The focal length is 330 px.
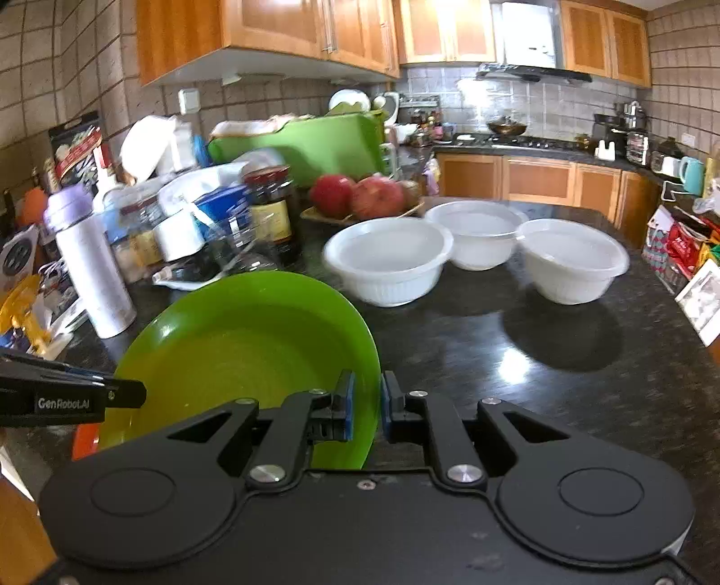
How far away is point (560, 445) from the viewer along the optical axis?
0.194 feet

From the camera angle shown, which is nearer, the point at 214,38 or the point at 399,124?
the point at 214,38

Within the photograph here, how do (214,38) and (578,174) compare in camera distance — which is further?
(578,174)

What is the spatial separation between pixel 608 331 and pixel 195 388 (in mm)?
355

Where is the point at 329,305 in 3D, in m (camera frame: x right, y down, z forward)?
(-0.020, 0.004, 0.173)

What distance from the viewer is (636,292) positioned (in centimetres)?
31.7

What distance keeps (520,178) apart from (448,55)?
114.9 cm

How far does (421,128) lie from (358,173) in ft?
7.007

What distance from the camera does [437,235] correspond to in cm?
35.5

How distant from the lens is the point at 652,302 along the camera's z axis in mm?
295

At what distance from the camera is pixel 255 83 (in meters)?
1.163

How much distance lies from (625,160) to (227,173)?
2821 millimetres

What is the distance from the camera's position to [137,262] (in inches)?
16.91

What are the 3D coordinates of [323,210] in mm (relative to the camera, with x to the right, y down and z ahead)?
(-76, -146, 549)

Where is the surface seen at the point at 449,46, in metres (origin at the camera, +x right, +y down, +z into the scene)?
(0.642, -1.977, 2.043)

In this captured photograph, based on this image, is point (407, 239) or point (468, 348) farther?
point (407, 239)

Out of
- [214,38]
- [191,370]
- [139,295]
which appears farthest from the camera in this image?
[214,38]

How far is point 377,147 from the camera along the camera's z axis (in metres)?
0.617

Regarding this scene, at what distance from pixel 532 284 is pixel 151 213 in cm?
50.6

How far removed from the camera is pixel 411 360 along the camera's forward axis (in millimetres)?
279

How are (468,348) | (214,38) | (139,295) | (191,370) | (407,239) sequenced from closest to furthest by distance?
(191,370), (468,348), (407,239), (139,295), (214,38)

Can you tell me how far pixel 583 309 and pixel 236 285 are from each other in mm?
330

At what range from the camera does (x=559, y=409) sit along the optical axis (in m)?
0.211
